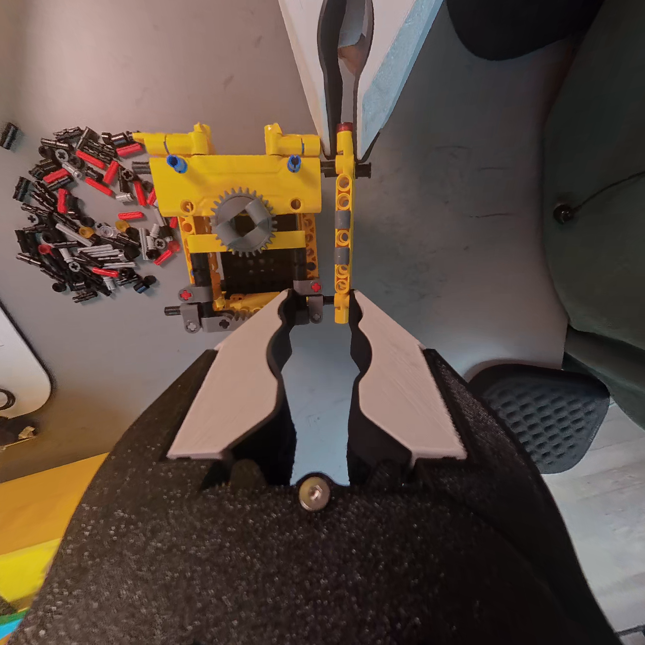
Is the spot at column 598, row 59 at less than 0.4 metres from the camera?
Yes
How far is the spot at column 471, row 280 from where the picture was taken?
0.255 metres
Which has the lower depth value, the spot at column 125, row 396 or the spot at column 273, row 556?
The spot at column 273, row 556
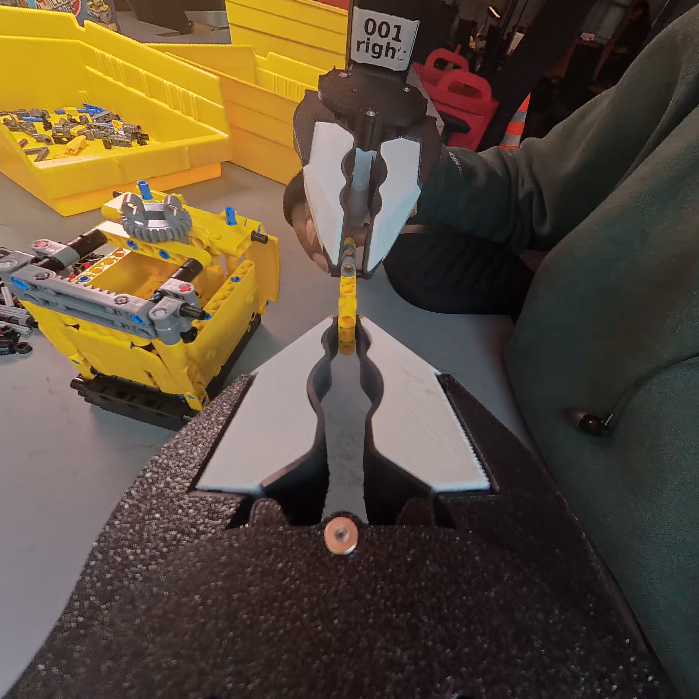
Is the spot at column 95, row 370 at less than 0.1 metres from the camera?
No
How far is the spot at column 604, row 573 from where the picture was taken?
0.167 metres
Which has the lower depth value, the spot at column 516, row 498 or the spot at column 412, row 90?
The spot at column 516, row 498
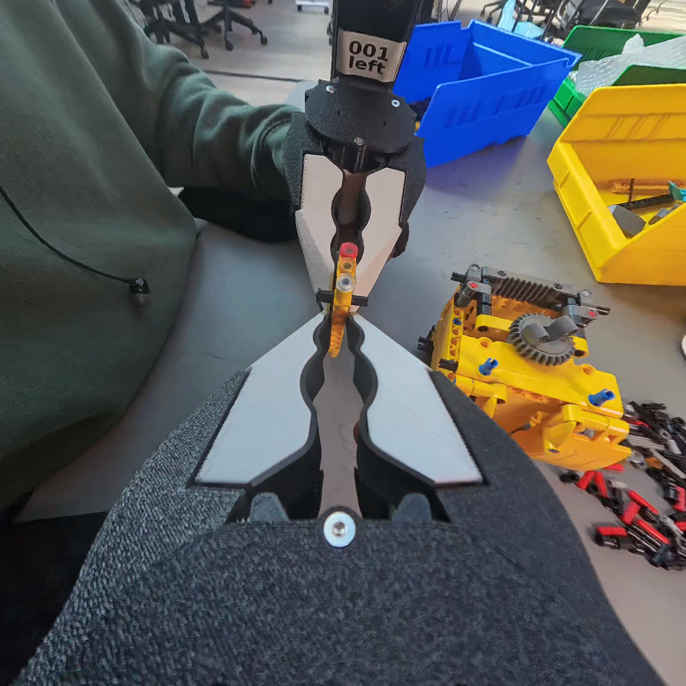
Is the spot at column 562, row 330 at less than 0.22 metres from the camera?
Yes
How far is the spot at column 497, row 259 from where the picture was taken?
0.324 metres
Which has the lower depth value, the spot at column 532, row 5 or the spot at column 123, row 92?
The spot at column 123, row 92
